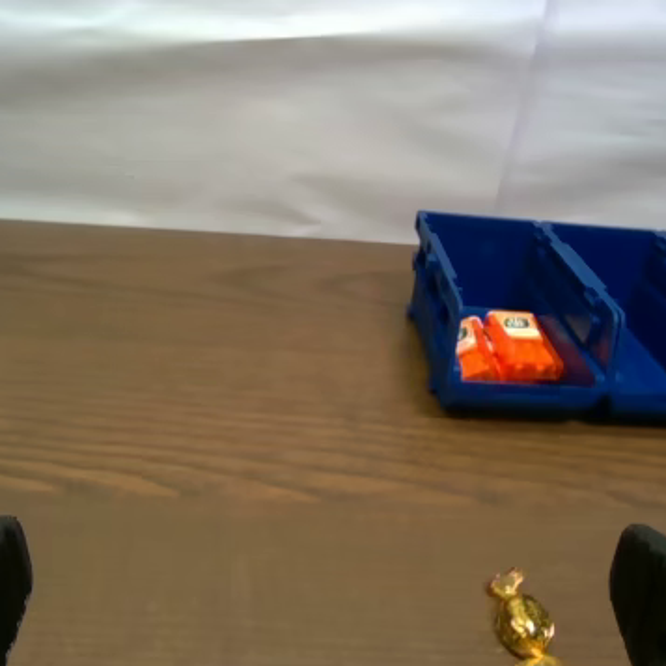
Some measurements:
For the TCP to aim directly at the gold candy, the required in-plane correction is 8.4 cm to the right and 14.8 cm down.
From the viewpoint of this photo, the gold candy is 25.8 cm away.
